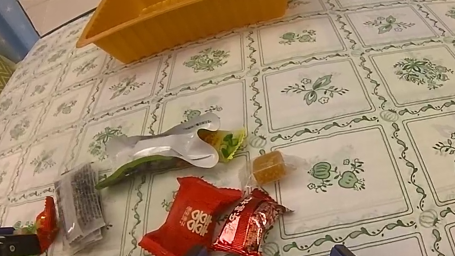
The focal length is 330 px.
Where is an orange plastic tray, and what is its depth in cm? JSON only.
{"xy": [155, 0], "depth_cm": 44.9}
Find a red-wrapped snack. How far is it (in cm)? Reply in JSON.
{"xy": [242, 234], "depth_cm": 19.1}
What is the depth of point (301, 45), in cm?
30.8
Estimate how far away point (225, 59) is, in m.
0.321
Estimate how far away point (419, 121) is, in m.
0.225
